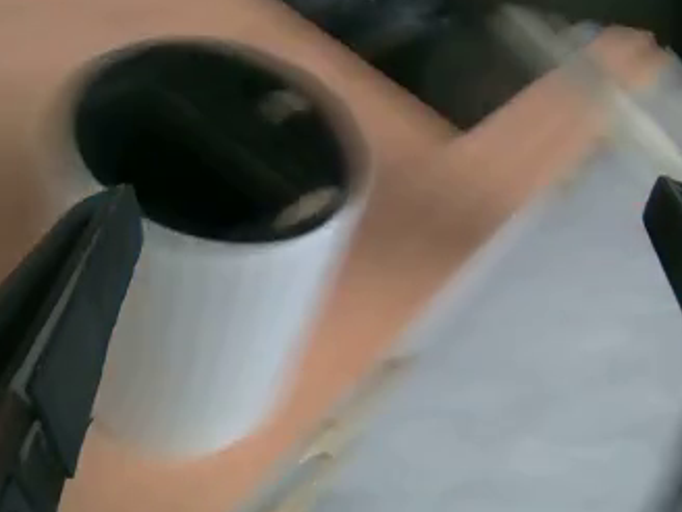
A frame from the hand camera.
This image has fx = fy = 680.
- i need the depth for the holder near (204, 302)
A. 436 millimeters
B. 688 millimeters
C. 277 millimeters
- C
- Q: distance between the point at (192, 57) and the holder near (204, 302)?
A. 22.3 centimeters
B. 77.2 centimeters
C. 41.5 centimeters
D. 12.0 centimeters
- D
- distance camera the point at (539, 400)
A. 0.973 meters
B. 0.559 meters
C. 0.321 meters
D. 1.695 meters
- D
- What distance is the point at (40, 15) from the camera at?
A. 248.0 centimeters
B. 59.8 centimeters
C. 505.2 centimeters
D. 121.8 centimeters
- B
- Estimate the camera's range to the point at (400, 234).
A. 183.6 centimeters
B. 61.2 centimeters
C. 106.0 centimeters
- B
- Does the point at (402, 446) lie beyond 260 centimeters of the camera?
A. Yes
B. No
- B
